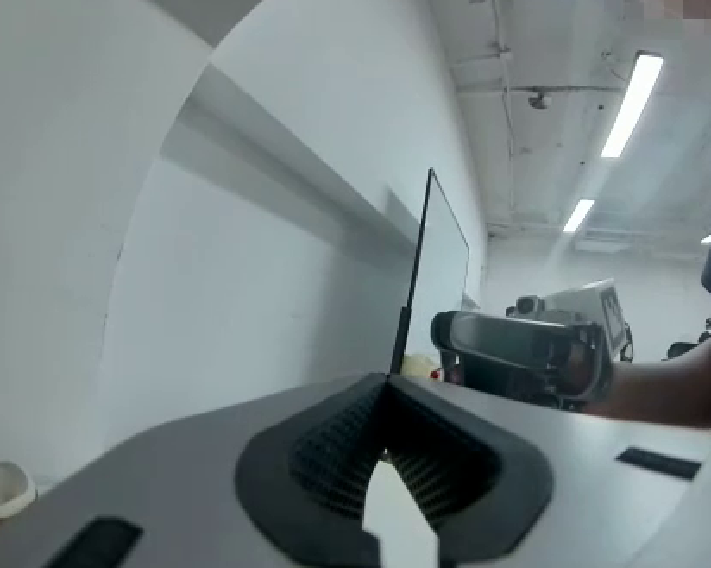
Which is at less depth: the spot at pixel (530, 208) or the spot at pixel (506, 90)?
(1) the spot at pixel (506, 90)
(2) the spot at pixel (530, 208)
1
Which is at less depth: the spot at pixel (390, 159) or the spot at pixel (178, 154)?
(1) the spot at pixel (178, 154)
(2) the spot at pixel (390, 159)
1
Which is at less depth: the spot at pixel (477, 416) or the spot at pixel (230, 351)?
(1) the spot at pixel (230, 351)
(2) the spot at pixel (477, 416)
2
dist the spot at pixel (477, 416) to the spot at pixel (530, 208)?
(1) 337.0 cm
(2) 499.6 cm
2
